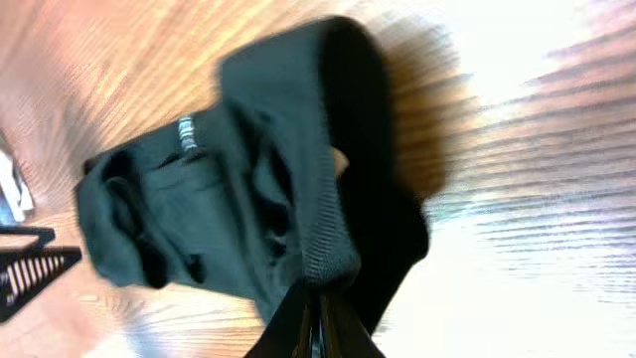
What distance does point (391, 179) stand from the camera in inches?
7.53

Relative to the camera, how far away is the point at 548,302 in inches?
6.82

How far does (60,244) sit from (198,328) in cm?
37.2

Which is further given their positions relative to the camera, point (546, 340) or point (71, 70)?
point (71, 70)

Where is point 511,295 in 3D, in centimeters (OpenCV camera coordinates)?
(11.2, 6.8, 18.3)

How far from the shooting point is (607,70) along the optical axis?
0.129m

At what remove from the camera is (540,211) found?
0.160 meters

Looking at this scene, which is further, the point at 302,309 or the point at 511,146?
the point at 511,146

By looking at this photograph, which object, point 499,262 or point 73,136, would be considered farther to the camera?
point 73,136

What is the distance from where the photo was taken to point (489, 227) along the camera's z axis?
0.577 feet

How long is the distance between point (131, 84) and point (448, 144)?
282 mm

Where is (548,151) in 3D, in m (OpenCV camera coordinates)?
(0.109, -0.012, 0.149)

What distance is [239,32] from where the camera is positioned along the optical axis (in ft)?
0.705

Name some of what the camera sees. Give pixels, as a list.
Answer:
- black garment (248,199)
- small white tag (187,133)

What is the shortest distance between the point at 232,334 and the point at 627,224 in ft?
1.193

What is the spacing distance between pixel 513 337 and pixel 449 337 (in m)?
0.039

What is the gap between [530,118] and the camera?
0.148m

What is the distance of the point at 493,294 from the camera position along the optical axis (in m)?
0.188
